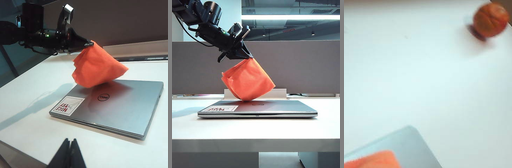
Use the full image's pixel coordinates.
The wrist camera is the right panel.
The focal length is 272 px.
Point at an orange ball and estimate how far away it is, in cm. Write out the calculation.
Pixel: (490, 20)
Endpoints: (479, 8), (502, 31)
Size in pixels = sqrt((502 - 479)^2 + (31 - 8)^2) = 33 px
Real size ≈ 7.3 cm
Depth = focal length * real size / size in pixels = 272 * 7.3 / 33 = 60.2 cm
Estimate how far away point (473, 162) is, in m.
0.40
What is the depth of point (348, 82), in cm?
36.9
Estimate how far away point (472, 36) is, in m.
0.62
